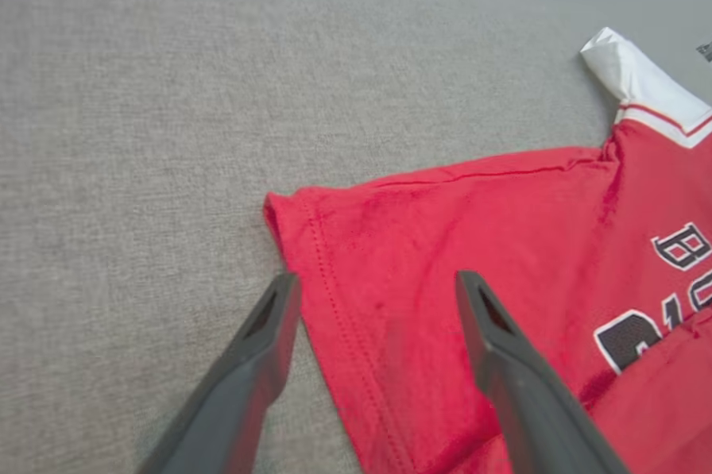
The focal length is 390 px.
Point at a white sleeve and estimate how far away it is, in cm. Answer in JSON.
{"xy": [661, 104], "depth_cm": 29.6}
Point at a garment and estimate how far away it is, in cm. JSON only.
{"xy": [608, 233], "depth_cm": 22.7}
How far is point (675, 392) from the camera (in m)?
0.192
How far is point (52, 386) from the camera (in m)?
0.109
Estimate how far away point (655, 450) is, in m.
0.176
